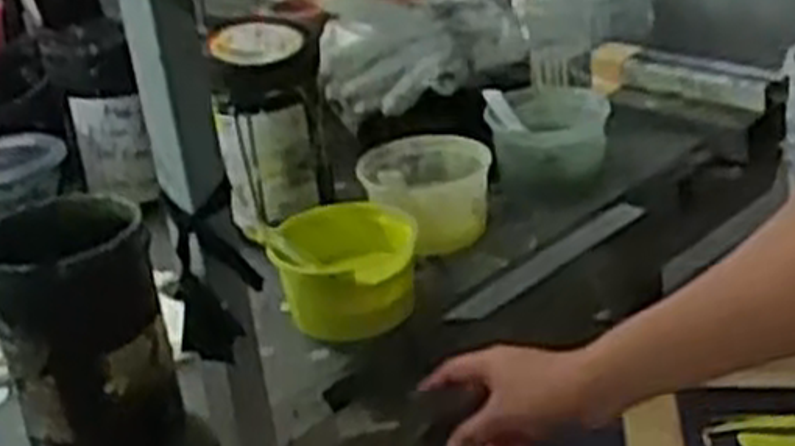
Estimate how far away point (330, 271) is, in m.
0.909
